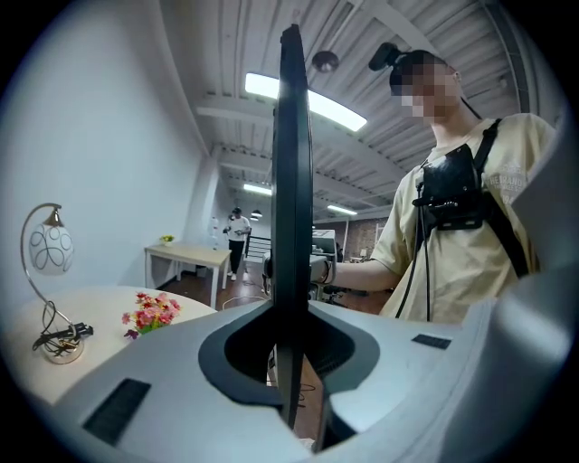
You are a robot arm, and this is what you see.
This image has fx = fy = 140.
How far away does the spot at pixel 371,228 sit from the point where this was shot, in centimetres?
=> I'd say 450.9 centimetres.
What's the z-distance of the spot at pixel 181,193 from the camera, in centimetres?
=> It's 191.6 centimetres away.
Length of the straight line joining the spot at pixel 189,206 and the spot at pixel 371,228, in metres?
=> approx 5.446 metres
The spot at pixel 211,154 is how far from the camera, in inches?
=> That's 100.1 inches.
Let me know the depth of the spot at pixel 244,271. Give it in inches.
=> 144.2 inches, roughly.
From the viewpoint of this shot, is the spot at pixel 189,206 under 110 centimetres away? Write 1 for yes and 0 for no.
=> 0
